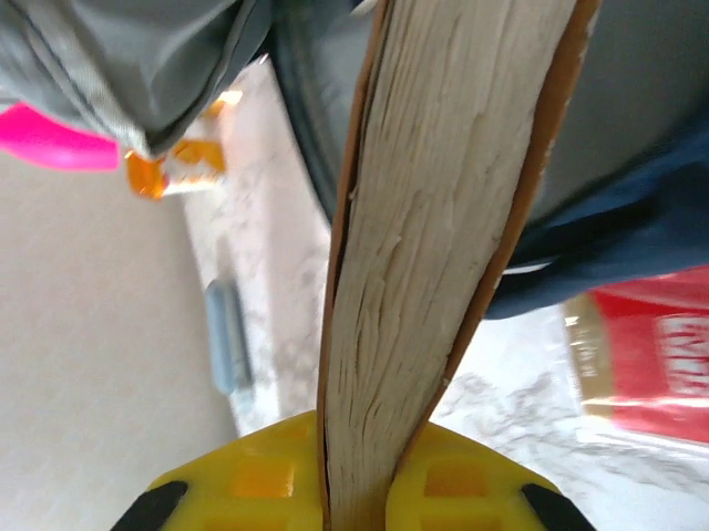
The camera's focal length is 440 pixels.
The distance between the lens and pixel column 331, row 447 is 0.065m.
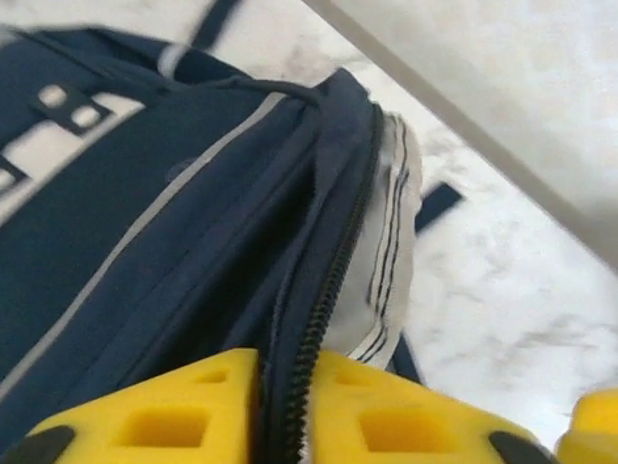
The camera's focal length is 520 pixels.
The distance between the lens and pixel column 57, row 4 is 0.446m.
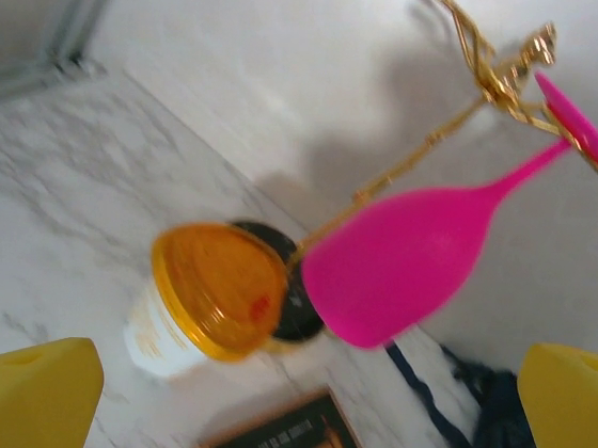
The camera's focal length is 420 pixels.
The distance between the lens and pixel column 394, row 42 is 0.428m.
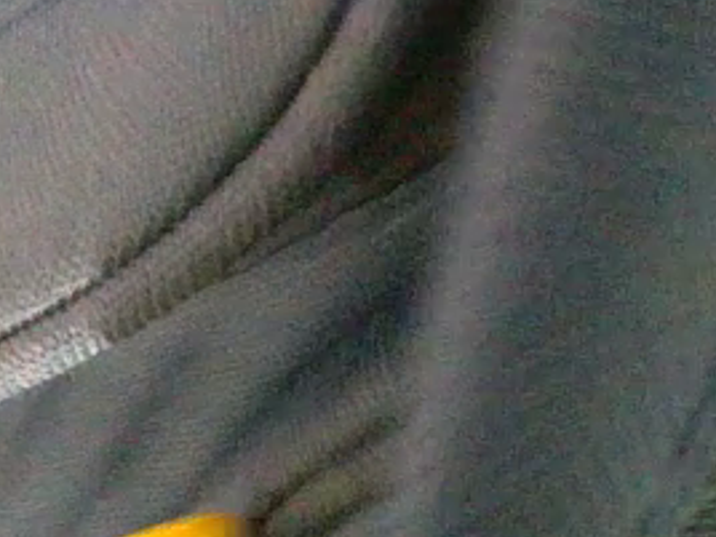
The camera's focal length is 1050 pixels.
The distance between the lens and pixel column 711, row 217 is 0.079m.
